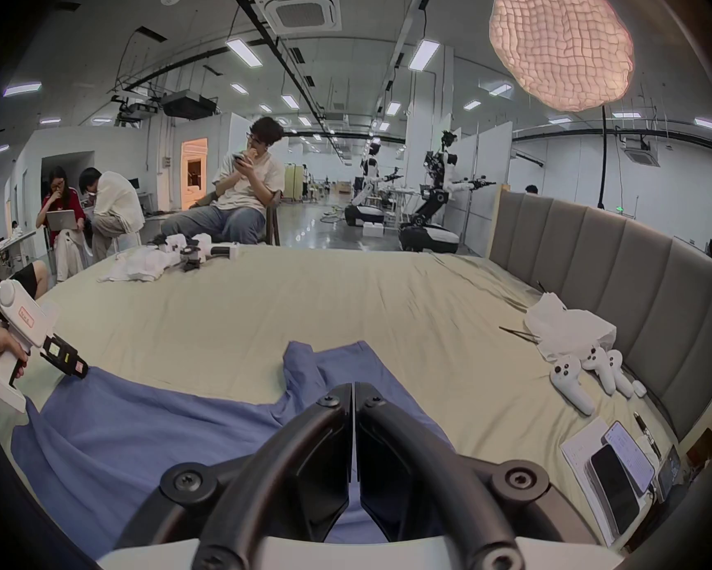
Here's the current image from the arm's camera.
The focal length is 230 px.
1. Is the distance from the camera to the surface at column 464, row 338 greater than the distance to the surface at column 484, row 241?
no
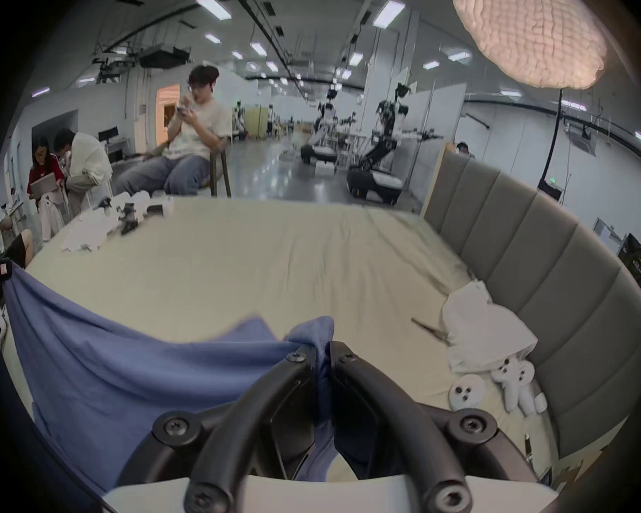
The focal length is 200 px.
2. Is the distance from the camera to the surface at column 238, row 140 greater than the distance to the surface at column 505, row 240?
yes
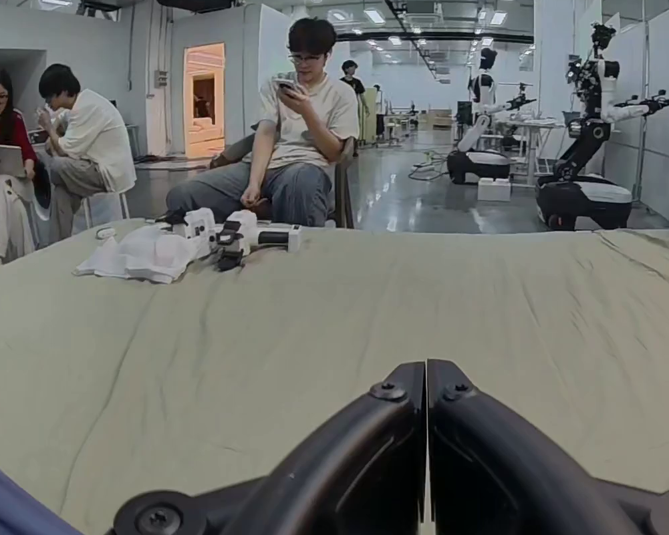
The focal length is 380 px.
3. Is the distance from the camera to the surface at column 497, row 180 greater than the distance to the surface at column 395, row 82?
no
